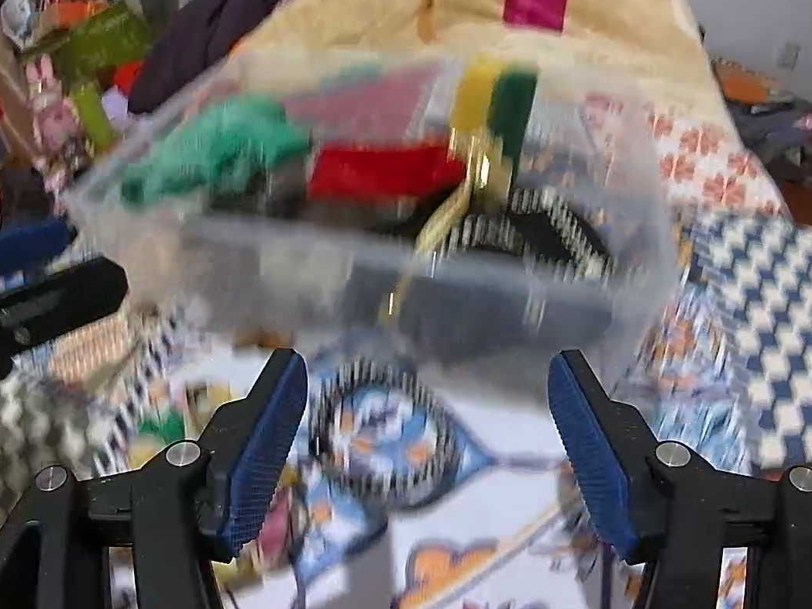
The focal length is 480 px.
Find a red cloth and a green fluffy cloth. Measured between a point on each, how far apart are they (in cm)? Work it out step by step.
Red cloth: pixel (383, 171), depth ≈ 19.2 cm
Green fluffy cloth: pixel (213, 152), depth ≈ 17.3 cm
Gap across the image ≈ 6.6 cm
Depth gap = 19.2 - 17.3 = 1.9 cm
Straight-line distance = √(gap across the image² + depth gap²) = √(6.6² + 1.9²) = 6.9 cm
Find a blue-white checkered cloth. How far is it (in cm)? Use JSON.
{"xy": [803, 318], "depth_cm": 20.0}
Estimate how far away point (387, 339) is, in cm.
18.5
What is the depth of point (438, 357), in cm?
18.4
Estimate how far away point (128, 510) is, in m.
0.059
